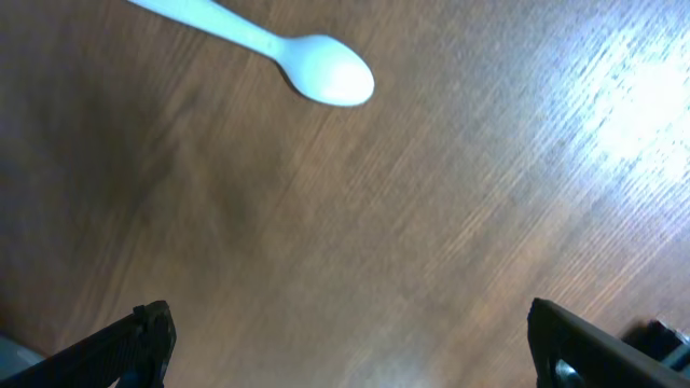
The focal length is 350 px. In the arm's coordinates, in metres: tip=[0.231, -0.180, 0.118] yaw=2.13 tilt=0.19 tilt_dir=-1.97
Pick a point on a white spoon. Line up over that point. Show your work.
White spoon: at (327, 70)
Where the gripper would land: (365, 194)
Gap right in the picture ≈ -0.022 m
Gap up in the picture ≈ 0.072 m
Picture right, in the arm's axes = (cos(yaw), sin(yaw)) = (cos(2.13), sin(2.13)) = (-0.531, 0.848)
Picture up, in the arm's axes = (-sin(yaw), cos(yaw)) = (-0.848, -0.531)
Move = gap right * picture right + gap up * picture up = -0.022 * (-0.531, 0.848) + 0.072 * (-0.848, -0.531) = (-0.049, -0.057) m
Target = tip + move = (0.231, -0.180) + (-0.049, -0.057) = (0.182, -0.237) m
Length of the move = sqrt((-0.049)^2 + (-0.057)^2) = 0.075 m
Lined up before moving (within 0.02 m)? 0.075 >= 0.02, so no
